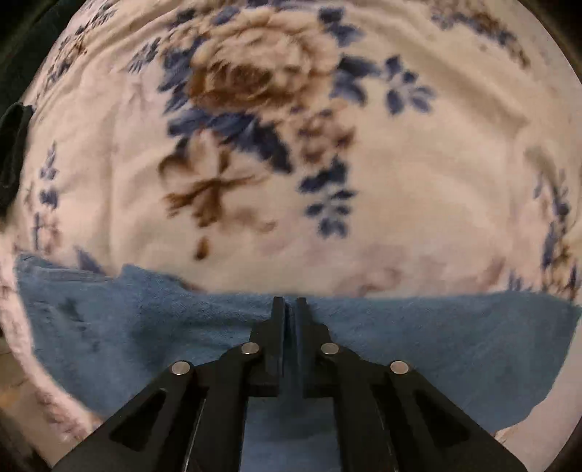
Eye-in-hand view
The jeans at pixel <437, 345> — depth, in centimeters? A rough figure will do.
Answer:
10 centimeters
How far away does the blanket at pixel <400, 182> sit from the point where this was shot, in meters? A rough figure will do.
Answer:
0.10 meters
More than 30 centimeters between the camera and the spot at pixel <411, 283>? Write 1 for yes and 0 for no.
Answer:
0
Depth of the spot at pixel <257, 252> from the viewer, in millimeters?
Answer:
111 millimeters
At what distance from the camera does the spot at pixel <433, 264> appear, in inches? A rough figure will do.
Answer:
4 inches
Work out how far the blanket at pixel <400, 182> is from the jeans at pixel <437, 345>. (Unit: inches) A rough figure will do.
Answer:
4 inches
